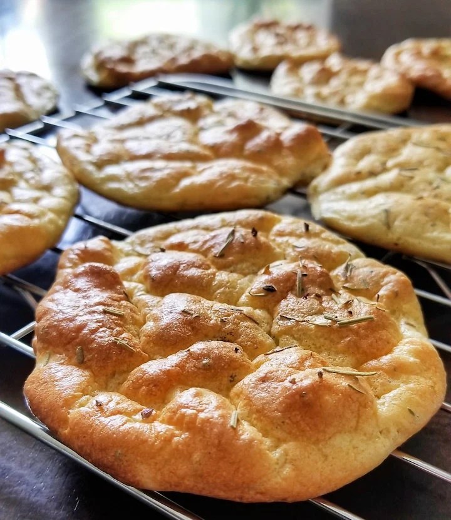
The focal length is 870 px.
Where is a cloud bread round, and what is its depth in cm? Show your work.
Location: (232, 357)
Endpoints: (34, 348), (441, 370)
Size in the image = sqrt((441 - 34)^2 + (370 - 348)^2) = 408 px
Real size: about 10.1 cm
Distance = focal length * real size / size in the image = 870 * 10.1 / 408 = 21.5 cm
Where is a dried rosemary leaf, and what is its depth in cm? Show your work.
Location: (347, 372)
Endpoints: (322, 369), (375, 374)
Size in the image = sqrt((375 - 322)^2 + (374 - 369)^2) = 53 px
Real size: about 1.3 cm
Distance = focal length * real size / size in the image = 870 * 1.3 / 53 = 21.3 cm
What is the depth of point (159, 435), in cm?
19.5
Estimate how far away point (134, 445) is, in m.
0.194
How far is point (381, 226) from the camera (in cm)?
27.8
